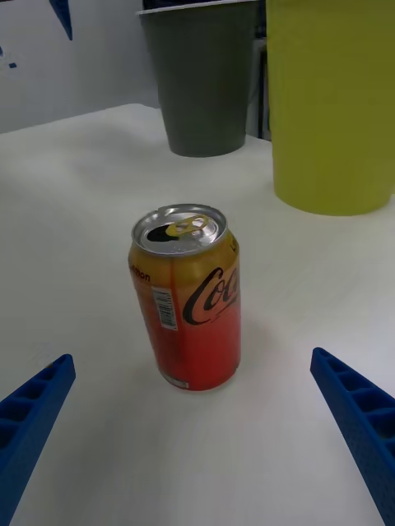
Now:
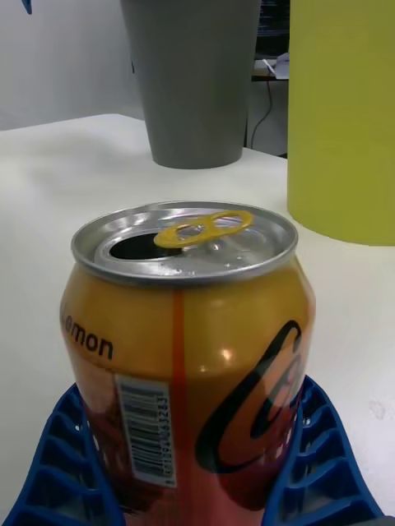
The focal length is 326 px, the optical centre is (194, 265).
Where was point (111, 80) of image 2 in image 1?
[129, 67]
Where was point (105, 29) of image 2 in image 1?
[122, 19]
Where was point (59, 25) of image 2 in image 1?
[80, 18]
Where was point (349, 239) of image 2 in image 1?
[314, 210]
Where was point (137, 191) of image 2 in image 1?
[158, 178]
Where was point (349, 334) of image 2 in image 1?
[298, 272]
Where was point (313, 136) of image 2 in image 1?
[285, 135]
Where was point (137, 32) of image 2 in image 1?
[154, 48]
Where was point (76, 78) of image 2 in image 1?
[96, 68]
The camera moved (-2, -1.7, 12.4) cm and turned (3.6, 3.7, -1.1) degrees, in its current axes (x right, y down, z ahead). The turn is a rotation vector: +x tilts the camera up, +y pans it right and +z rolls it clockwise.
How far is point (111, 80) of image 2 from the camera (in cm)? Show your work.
Match in image 1: (129, 67)
Lens distortion: small
Corrected for the turn = (129, 67) rotated by (-3.6, -3.7, 1.1) degrees = (113, 90)
Disparity in y = 90 - 80 = 10 px
Pixels from centre = 90 - 265 = -175 px
Depth = (focal length · move down - pixels from centre · move ahead) / disparity = (326 · (-1.7) - (-175) · 12.4) / 10 = (-554.2 - (-2170)) / 10 = 1615.8 / 10 = 161.6 cm
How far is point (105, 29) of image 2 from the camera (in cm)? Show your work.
Match in image 1: (122, 19)
Lens distortion: too large to triangulate
Estimated depth ≈ 147.9 cm
